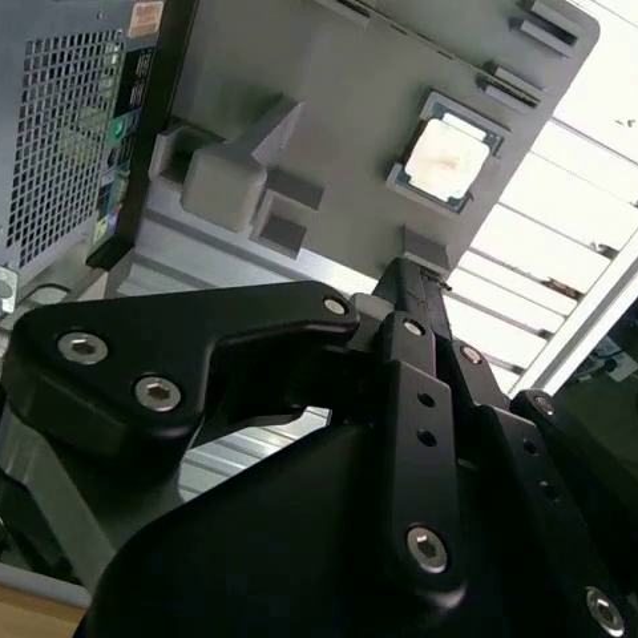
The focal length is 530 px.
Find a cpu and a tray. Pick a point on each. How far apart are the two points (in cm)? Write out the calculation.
Cpu: at (444, 157), depth ≈ 32.6 cm
Tray: at (348, 80), depth ≈ 31.9 cm
Gap in the image plane ≈ 7.4 cm
Depth gap = 32.6 - 31.9 = 0.7 cm
Total distance = √(gap in the image plane² + depth gap²) = √(7.4² + 0.7²) = 7.4 cm
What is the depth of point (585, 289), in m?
0.395
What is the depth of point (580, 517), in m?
0.081
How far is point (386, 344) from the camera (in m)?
0.110
